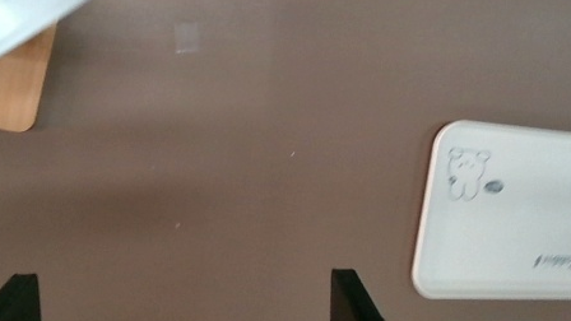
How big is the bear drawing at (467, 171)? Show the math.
Actual size: about 6.2 cm
Opposite edges: (465, 199), (470, 149)
Apparent size = sqrt((470 - 465)^2 + (199 - 149)^2) = 50 px
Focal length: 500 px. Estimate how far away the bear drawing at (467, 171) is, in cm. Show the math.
Depth = focal length * actual size / apparent size = 500 * 6.2 / 50 = 62.0 cm
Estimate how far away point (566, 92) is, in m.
0.63
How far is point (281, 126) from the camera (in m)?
0.54
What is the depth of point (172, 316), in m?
0.53
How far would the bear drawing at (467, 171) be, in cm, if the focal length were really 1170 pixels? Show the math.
Depth = focal length * actual size / apparent size = 1170 * 6.2 / 50 = 145.1 cm
